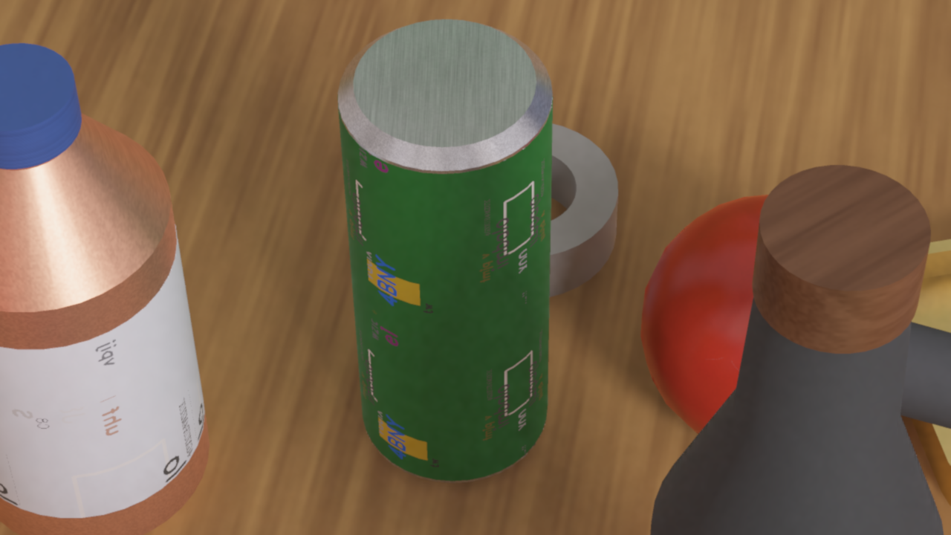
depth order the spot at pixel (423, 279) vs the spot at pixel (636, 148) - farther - the spot at pixel (636, 148)
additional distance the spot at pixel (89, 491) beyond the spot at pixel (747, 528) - 176 mm
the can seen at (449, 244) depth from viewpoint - 585 mm
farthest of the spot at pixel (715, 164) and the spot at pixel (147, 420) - the spot at pixel (715, 164)
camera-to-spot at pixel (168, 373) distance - 620 mm
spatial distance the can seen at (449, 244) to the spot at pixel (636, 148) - 178 mm
